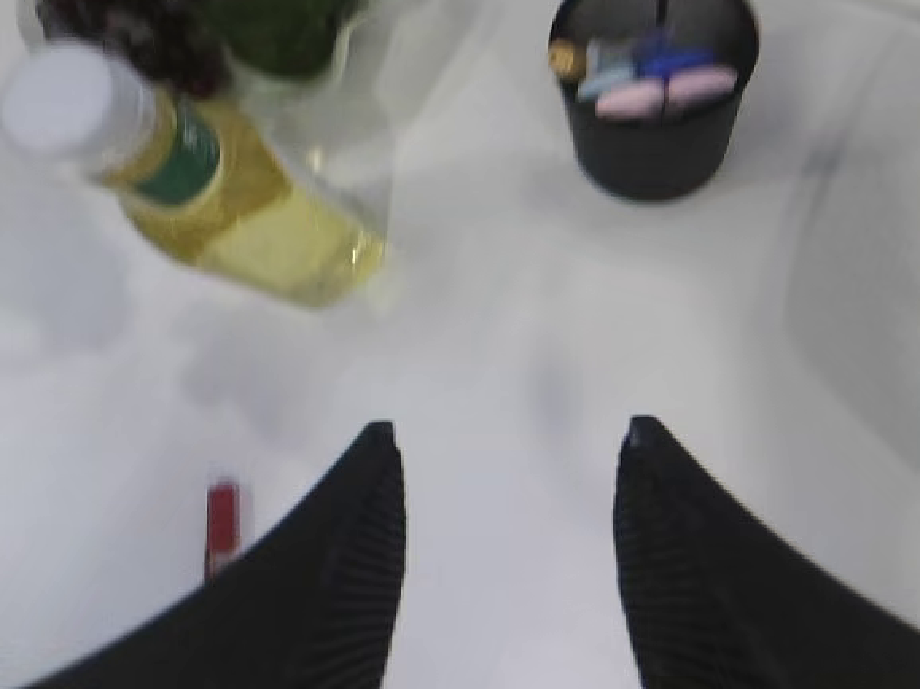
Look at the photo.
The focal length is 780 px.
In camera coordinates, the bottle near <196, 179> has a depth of 27 cm.
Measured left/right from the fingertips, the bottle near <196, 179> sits 10 cm left.
